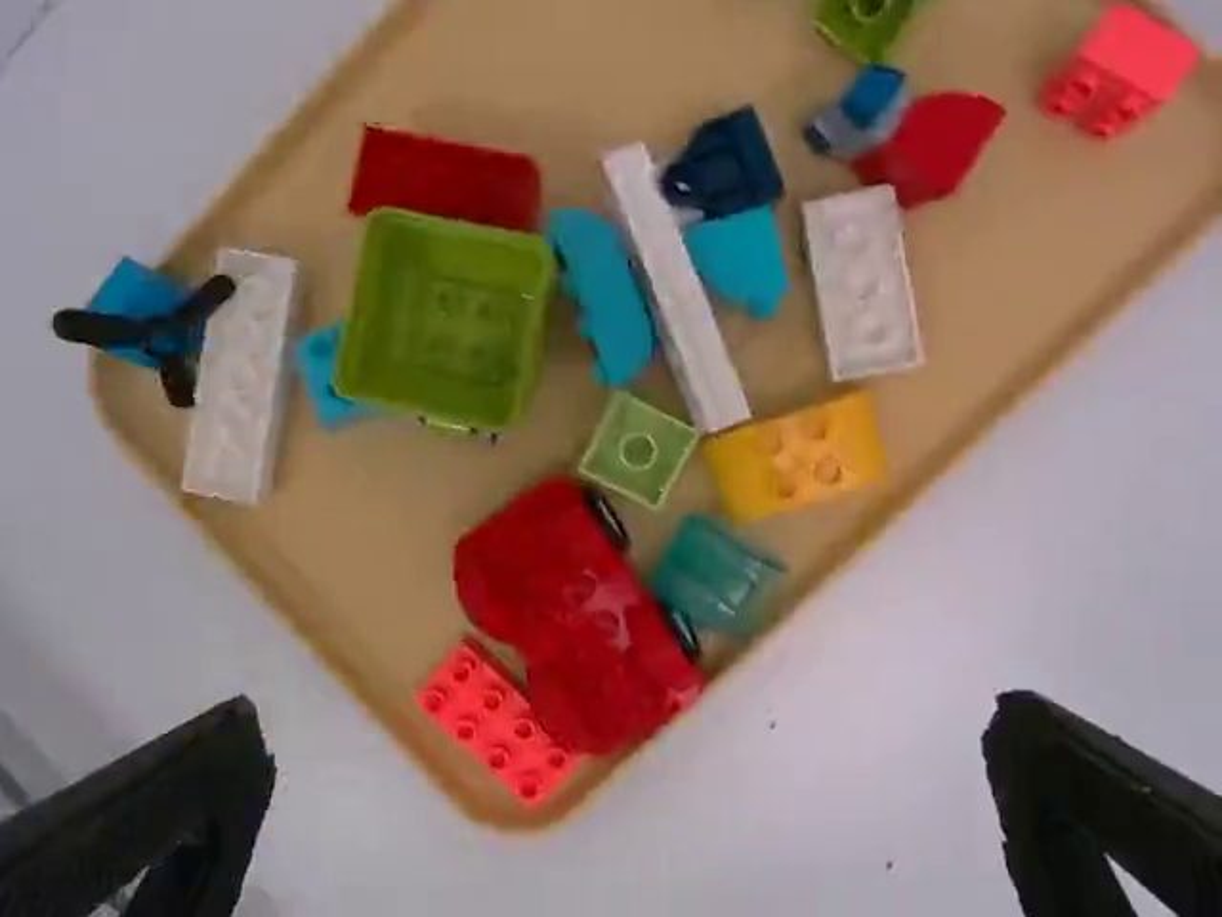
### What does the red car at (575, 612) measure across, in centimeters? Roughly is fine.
approximately 5 cm

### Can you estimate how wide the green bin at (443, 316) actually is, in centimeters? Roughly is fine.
approximately 7 cm

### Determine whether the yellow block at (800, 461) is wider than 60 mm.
no

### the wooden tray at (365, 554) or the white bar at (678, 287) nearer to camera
the white bar

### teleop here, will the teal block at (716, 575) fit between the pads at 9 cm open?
yes

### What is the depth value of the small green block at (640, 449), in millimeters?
approximately 264 mm

